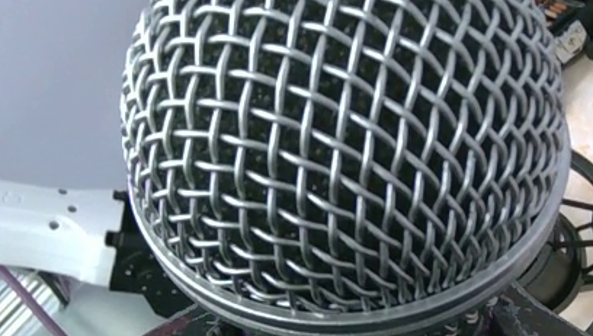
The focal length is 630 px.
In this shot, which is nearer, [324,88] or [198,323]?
[324,88]

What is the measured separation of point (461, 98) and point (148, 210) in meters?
0.039

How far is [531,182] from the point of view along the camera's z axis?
72mm

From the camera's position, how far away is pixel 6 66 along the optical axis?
751 mm

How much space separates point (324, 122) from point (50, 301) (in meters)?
0.928

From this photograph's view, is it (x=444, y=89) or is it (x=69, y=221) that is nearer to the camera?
(x=444, y=89)

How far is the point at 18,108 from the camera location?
782 millimetres

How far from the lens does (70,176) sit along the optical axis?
0.846 m

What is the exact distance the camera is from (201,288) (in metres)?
0.078

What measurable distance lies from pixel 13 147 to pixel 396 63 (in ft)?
2.674

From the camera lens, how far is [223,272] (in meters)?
0.076

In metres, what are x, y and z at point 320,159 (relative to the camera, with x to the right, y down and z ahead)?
(0.003, -0.001, 0.067)

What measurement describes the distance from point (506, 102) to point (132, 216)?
48.6 cm

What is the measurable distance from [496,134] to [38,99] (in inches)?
30.92

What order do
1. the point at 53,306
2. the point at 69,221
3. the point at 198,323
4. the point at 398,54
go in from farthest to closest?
the point at 53,306 → the point at 69,221 → the point at 198,323 → the point at 398,54

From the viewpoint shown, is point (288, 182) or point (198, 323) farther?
point (198, 323)

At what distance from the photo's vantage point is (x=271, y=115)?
67 millimetres

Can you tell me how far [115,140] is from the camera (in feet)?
2.752

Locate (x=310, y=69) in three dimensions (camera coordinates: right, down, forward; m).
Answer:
(0.002, -0.010, 0.066)

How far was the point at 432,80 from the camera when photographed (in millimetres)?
65

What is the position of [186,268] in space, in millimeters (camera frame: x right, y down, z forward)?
(-13, 12, 78)

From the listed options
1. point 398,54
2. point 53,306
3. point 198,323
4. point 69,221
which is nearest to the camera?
point 398,54
